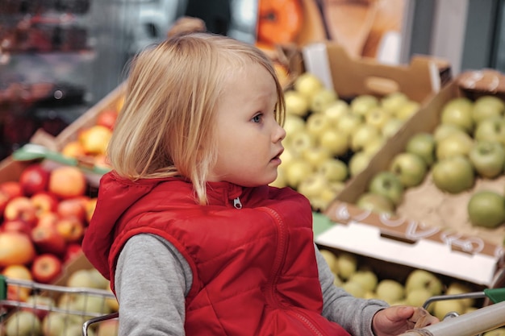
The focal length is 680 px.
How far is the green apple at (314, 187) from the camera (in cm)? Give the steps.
Endpoints: (302, 194), (324, 176)
True size: about 11.3 cm
Size in the image = sqrt((324 - 302)^2 + (194 - 176)^2) = 28 px
Depth = focal length * true size / size in the image = 680 * 11.3 / 28 = 274.4 cm
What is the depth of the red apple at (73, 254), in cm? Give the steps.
Endpoints: (78, 243), (64, 262)
True size: about 8.5 cm
Size in the image = sqrt((78 - 64)^2 + (262 - 243)^2) = 24 px
Depth = focal length * true size / size in the image = 680 * 8.5 / 24 = 240.8 cm
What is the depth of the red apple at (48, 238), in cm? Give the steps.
Endpoints: (31, 240), (65, 240)
True size: about 11.9 cm
Size in the image = 65 - 31 = 34 px
Depth = focal length * true size / size in the image = 680 * 11.9 / 34 = 238.0 cm
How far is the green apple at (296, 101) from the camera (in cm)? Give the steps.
Endpoints: (296, 91), (296, 115)
True size: about 11.7 cm
Size in the image = 115 - 91 = 24 px
Depth = focal length * true size / size in the image = 680 * 11.7 / 24 = 331.5 cm
